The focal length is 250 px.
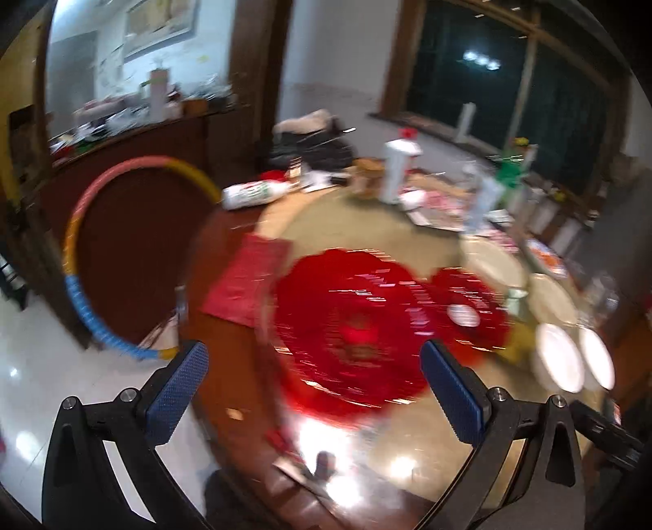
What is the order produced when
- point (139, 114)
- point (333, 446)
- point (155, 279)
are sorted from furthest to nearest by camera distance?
point (155, 279) → point (139, 114) → point (333, 446)

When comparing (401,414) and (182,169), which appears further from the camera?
(182,169)

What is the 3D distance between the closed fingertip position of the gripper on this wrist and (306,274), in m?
0.161

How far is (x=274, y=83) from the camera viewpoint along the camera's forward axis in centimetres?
136.6

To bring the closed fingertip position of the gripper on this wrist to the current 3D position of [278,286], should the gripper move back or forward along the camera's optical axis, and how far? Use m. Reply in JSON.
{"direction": "forward", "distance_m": 0.135}

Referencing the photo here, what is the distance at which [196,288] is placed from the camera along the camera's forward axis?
1.114 feet

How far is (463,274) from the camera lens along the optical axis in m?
0.361

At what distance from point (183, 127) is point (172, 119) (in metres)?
0.075

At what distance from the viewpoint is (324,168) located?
68.8cm

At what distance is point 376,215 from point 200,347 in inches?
20.89

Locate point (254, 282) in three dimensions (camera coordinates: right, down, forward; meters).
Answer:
(-0.084, 0.021, 0.347)

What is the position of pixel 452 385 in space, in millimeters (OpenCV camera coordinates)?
(52, 45, 78)

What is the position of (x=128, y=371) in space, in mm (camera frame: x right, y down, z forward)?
(-836, 467, 834)

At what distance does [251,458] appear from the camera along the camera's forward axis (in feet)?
0.622

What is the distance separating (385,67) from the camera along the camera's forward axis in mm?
1251

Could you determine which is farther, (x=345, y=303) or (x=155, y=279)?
(x=155, y=279)

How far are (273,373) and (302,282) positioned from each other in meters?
0.110

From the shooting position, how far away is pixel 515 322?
347 millimetres

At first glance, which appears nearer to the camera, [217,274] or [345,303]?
[345,303]

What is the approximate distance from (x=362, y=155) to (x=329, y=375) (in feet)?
5.716

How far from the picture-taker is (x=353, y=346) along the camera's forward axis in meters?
0.268

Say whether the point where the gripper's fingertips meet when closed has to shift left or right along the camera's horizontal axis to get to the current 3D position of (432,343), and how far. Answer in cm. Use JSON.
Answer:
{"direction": "right", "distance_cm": 5.3}

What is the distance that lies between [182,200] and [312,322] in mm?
1085

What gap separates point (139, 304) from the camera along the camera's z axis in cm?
97.4

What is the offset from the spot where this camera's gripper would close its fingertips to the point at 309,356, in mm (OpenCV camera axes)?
(-5, 59, 124)

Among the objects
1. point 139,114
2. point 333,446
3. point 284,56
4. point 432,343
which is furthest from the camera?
point 284,56

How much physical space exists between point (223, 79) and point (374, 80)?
0.992 m
